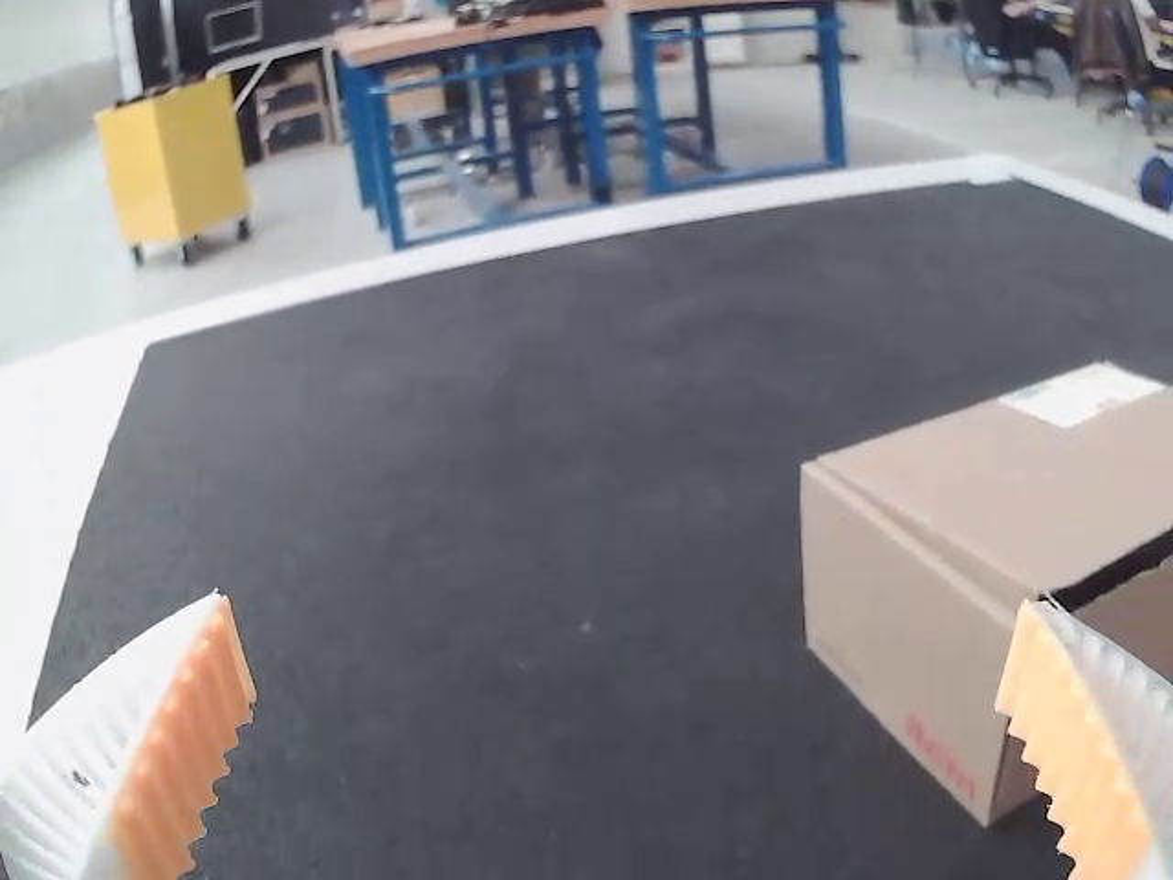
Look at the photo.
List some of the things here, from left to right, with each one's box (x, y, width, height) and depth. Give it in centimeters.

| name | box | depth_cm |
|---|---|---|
| yellow rolling cabinet | [97, 77, 154, 187] | 393.6 |
| brown cardboard box | [282, 60, 41, 32] | 603.7 |
| blue metal workbench | [339, 9, 271, 240] | 273.5 |
| brown cardboard box | [801, 365, 372, 458] | 31.8 |
| black office chair | [960, 0, 94, 97] | 554.0 |

